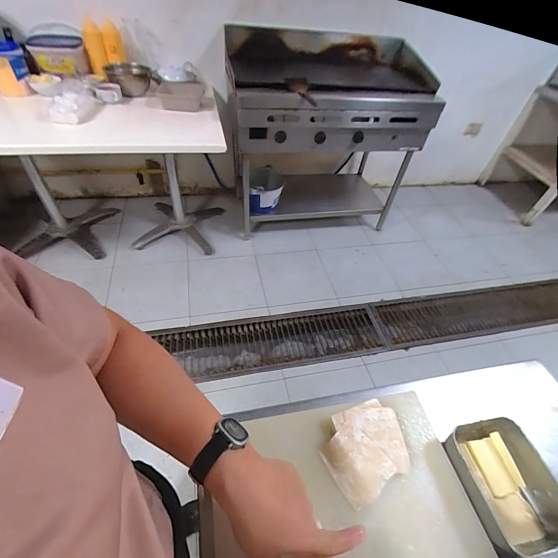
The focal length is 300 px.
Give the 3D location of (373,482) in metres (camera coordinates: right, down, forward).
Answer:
(0.112, 0.243, 0.357)

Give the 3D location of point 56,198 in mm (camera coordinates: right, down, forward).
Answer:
(-1656, -601, 2227)

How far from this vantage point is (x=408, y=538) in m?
0.340

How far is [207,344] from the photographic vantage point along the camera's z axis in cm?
163.1

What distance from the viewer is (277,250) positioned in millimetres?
1984

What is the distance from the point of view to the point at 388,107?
142.9 cm

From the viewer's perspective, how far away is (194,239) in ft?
6.680

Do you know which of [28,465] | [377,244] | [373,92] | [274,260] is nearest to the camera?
[28,465]

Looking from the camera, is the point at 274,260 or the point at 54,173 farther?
the point at 54,173

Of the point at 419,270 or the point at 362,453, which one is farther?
the point at 419,270

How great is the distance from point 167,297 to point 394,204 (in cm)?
194.3

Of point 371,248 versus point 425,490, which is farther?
point 371,248

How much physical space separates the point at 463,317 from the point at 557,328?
54.8 centimetres

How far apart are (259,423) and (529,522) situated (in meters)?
0.345

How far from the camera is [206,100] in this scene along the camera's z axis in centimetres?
164.0

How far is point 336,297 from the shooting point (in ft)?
5.781

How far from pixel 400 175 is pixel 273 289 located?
1076 mm

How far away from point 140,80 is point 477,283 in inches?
92.36

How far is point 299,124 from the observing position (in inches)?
56.16

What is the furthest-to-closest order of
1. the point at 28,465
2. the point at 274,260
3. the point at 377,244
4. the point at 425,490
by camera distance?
the point at 377,244 > the point at 274,260 > the point at 425,490 > the point at 28,465

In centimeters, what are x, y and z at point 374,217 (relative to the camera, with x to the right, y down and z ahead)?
(68.8, -44.1, 215.1)

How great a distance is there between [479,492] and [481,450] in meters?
0.058

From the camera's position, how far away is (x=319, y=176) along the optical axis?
232.4cm
